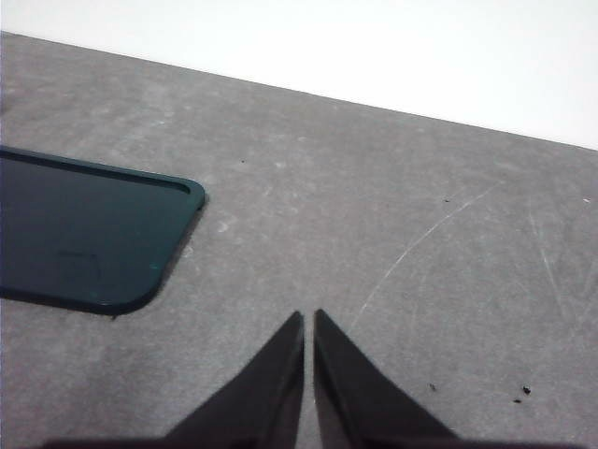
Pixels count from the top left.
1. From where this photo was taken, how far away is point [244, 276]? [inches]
~12.0 in
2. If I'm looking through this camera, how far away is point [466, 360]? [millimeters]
~276 mm
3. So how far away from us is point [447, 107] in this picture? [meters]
~0.677 m
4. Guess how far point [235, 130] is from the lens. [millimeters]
~519 mm
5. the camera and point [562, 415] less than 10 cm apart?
no
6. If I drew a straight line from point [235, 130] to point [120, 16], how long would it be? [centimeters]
~30.6 cm
